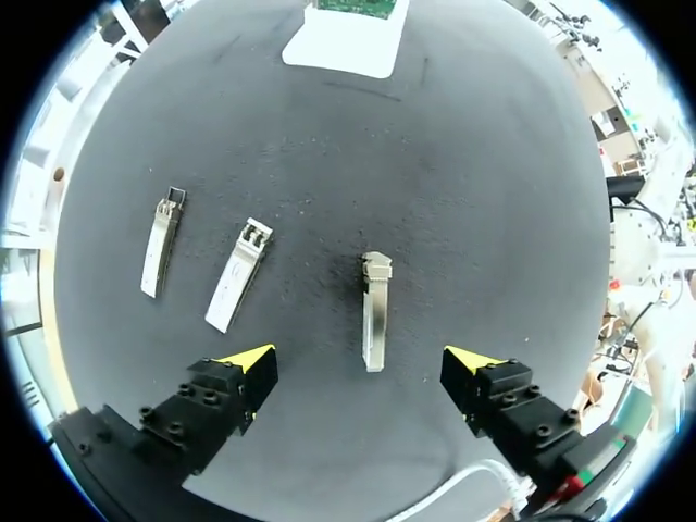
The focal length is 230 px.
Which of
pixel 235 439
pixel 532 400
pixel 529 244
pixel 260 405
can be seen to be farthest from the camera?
pixel 529 244

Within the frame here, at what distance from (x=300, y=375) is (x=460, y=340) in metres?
0.10

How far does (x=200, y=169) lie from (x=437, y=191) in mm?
142

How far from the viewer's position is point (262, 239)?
10.2 cm

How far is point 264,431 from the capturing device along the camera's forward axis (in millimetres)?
109

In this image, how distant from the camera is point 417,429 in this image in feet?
0.41

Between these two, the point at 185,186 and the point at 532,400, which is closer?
the point at 532,400

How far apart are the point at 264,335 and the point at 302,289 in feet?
0.11

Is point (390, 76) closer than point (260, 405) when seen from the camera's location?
No

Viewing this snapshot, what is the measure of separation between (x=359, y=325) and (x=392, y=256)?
40mm

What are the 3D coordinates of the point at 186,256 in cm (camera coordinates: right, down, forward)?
(-9.8, -0.6, 10.3)

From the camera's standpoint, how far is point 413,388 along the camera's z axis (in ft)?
0.40

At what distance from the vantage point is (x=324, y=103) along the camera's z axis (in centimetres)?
11.3

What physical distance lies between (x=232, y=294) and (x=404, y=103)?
153 millimetres

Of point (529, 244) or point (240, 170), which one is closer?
point (240, 170)

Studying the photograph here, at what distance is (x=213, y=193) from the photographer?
10.5cm

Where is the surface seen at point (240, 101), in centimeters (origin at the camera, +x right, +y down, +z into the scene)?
(-7.6, -10.7, 10.5)

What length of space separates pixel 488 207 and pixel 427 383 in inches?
4.69

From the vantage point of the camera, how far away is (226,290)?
10.0 centimetres

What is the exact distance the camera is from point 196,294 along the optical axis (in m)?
0.10

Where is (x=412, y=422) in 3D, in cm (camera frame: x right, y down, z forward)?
(3.6, 10.4, 12.3)

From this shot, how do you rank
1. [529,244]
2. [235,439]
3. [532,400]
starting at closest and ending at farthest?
[532,400] → [235,439] → [529,244]

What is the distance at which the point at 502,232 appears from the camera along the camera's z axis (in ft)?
0.43
